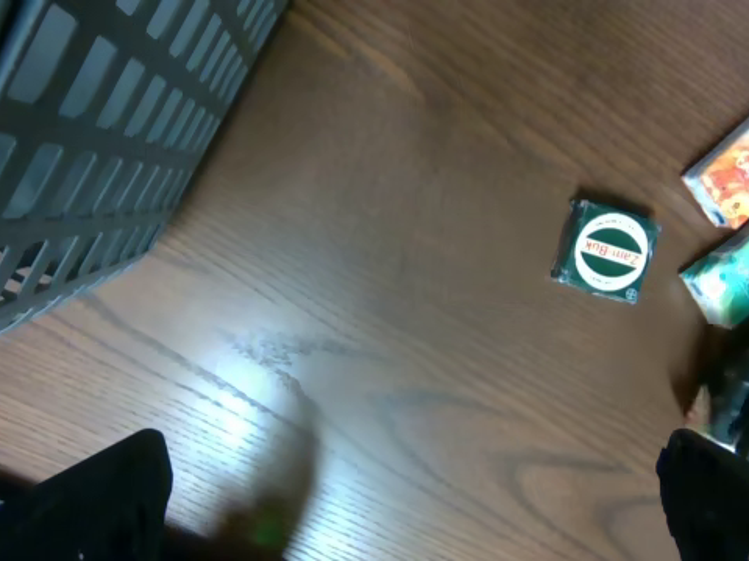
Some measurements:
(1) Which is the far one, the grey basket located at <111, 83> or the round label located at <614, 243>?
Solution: round label
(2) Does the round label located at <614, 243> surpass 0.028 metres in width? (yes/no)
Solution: yes
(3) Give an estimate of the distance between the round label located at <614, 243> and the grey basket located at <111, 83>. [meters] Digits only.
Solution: 0.316
